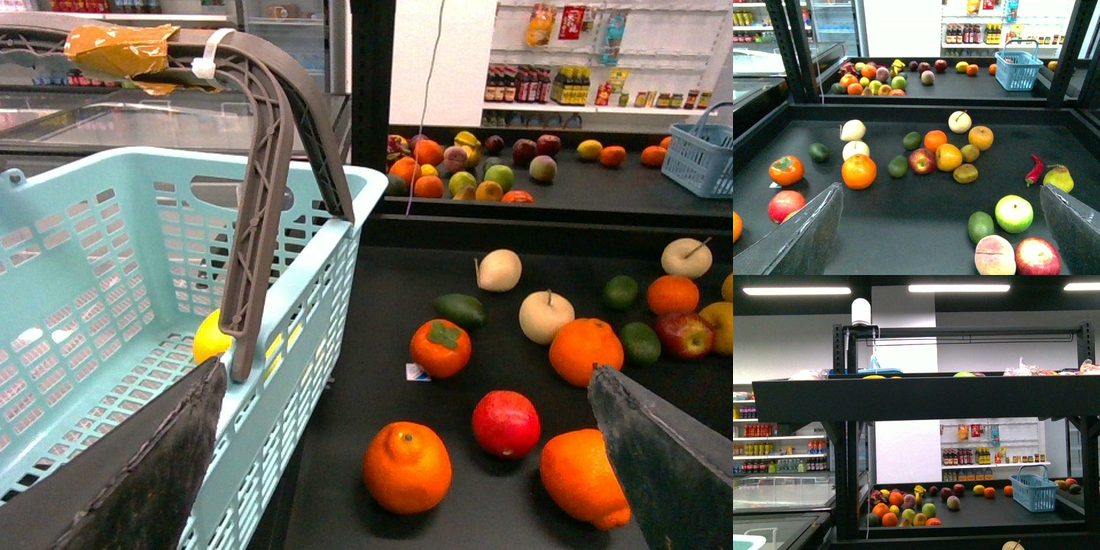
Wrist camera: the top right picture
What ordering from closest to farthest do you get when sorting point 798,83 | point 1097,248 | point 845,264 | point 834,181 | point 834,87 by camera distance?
1. point 1097,248
2. point 845,264
3. point 834,181
4. point 798,83
5. point 834,87

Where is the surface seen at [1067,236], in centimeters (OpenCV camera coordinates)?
(5.4, 3.5, 8.5)

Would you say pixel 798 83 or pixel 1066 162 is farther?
pixel 798 83

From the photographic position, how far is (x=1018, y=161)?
79.0cm

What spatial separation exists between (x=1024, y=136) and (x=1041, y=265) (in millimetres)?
577

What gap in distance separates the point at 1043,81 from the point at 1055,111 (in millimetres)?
451

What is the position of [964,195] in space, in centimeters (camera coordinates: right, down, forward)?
(13.0, 16.0, 66.3)

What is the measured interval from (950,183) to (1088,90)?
0.764 meters

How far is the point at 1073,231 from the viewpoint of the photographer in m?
0.081

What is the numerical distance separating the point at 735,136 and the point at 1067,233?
42.03 inches

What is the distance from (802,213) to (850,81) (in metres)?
1.398

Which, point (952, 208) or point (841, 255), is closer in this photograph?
point (841, 255)

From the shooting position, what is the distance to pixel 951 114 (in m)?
0.968

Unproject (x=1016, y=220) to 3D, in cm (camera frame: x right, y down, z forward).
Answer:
(21.9, 18.4, 52.9)

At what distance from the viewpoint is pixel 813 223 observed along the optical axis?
7.7cm

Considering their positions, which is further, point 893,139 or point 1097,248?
point 893,139

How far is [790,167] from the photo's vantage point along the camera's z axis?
0.682 metres

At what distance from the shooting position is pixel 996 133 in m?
0.940

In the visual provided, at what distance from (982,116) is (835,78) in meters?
0.975

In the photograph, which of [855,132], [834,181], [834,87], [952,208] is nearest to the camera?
[952,208]

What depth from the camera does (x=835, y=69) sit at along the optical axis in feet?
5.139

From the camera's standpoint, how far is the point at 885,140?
2.970ft

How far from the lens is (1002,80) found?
58.58 inches
